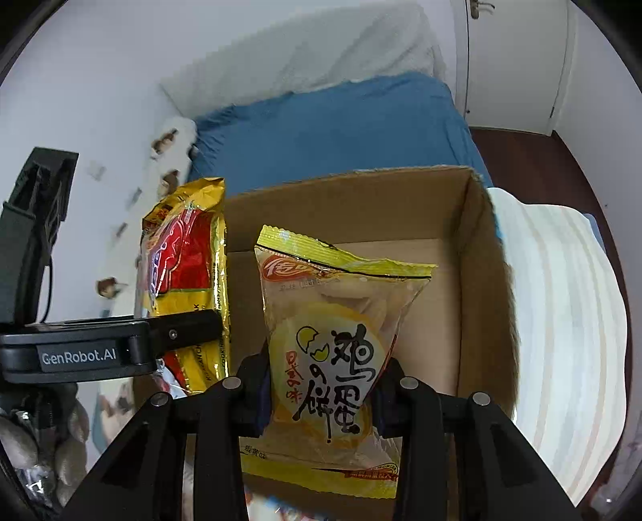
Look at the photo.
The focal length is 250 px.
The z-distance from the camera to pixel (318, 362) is 3 inches.
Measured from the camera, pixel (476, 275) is 6 inches away.
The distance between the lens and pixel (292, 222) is 9 inches.
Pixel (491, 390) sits 5 inches from the camera.
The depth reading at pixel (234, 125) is 43 inches.
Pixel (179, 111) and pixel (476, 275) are 69 inches apart.
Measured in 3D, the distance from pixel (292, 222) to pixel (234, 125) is 48 inches.
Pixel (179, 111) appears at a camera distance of 45 inches.
